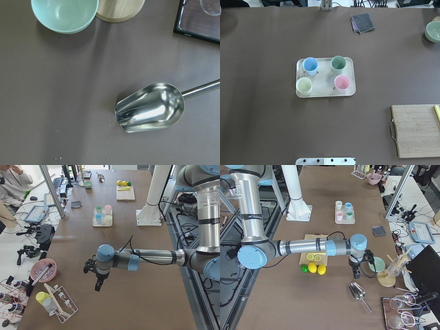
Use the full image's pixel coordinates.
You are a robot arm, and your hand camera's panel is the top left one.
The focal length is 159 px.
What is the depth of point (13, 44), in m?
0.365
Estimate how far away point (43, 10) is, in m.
0.342
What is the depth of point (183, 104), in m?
0.332
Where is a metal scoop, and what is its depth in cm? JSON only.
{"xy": [151, 112], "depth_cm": 35.0}
